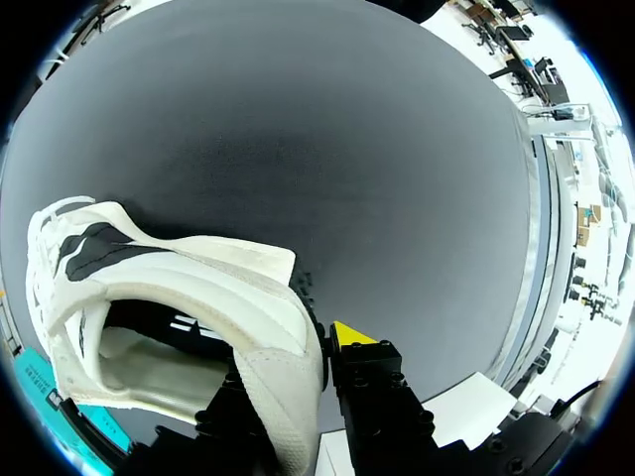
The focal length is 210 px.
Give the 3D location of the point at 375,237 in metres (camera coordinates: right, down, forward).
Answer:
(0.057, -0.005, 0.192)

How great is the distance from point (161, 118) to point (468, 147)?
0.373 m

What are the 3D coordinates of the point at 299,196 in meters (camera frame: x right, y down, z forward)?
(-0.014, -0.039, 0.172)

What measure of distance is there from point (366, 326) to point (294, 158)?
178 millimetres

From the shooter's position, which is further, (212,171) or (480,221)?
(480,221)

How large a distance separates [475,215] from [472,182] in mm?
46

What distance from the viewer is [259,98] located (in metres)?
0.151

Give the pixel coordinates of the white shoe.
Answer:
(198,288)

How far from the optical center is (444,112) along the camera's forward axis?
20.0 cm

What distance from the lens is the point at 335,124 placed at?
0.170m

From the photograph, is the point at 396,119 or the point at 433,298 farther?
the point at 433,298

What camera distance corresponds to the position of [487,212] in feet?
0.774

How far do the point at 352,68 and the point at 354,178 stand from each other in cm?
13.0

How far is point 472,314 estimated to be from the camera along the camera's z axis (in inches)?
9.98

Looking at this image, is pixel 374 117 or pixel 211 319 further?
pixel 374 117

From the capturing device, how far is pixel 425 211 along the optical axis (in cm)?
20.4

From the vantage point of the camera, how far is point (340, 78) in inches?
6.48

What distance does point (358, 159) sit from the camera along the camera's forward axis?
0.180 m
